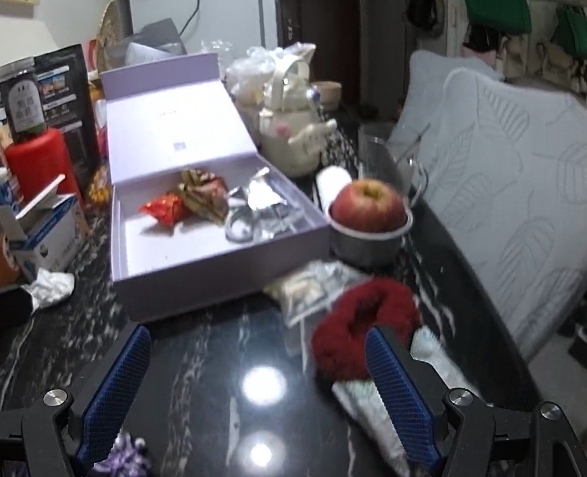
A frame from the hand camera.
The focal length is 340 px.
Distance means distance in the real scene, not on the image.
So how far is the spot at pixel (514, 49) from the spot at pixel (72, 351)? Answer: 238.2 centimetres
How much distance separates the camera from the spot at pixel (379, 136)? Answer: 46.3 centimetres
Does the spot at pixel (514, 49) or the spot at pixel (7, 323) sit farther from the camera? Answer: the spot at pixel (514, 49)
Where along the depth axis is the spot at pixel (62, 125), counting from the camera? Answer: 44.4 centimetres
